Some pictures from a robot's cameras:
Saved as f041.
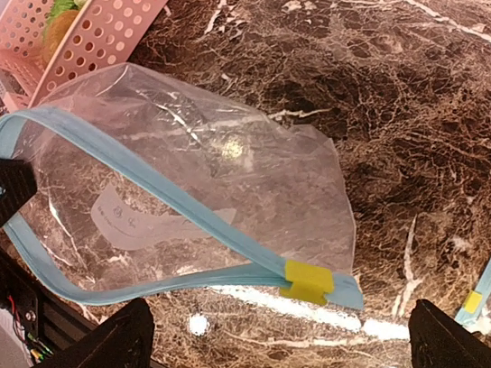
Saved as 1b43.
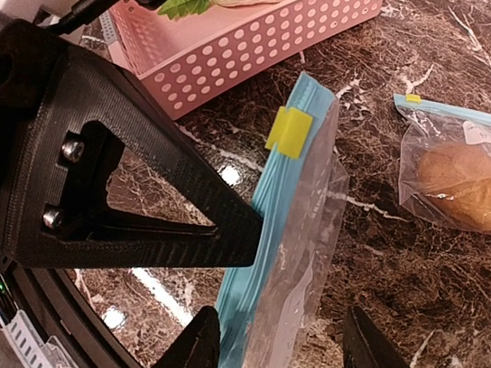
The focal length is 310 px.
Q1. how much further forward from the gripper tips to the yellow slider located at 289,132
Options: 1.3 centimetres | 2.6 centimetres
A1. 2.6 centimetres

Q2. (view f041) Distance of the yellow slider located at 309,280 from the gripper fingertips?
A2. 1.7 centimetres

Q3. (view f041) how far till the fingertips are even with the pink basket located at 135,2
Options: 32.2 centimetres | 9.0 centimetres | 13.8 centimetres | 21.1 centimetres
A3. 21.1 centimetres

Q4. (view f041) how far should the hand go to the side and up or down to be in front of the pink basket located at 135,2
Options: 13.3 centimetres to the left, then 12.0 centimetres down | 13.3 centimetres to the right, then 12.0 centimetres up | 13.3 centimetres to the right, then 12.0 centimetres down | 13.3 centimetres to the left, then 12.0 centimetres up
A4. 13.3 centimetres to the left, then 12.0 centimetres up

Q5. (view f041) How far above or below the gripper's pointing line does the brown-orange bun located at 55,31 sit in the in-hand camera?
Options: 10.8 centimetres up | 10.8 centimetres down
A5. 10.8 centimetres up

